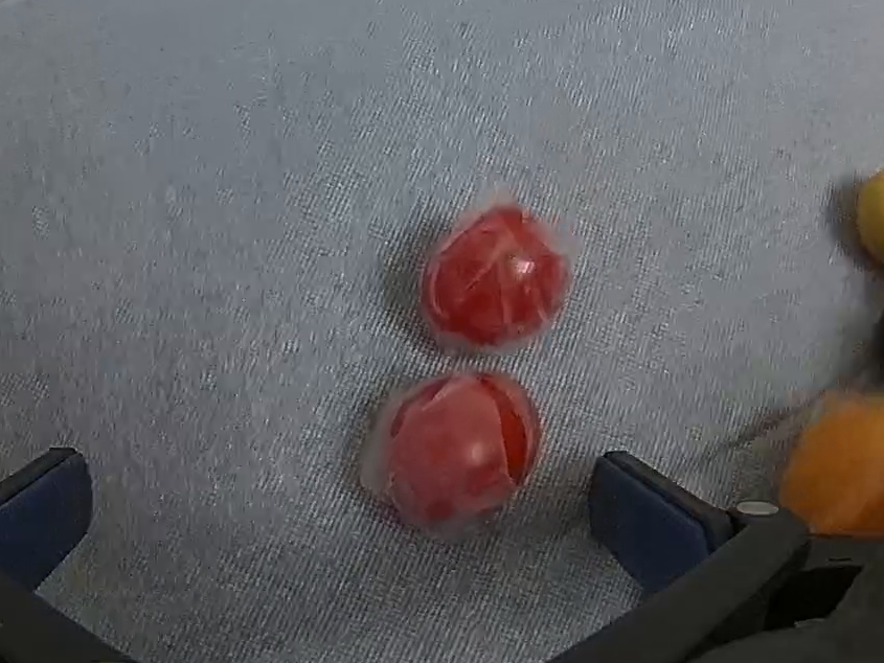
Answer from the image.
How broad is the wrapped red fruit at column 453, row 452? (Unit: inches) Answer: 1.3 inches
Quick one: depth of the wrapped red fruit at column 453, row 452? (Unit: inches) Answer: 5.2 inches
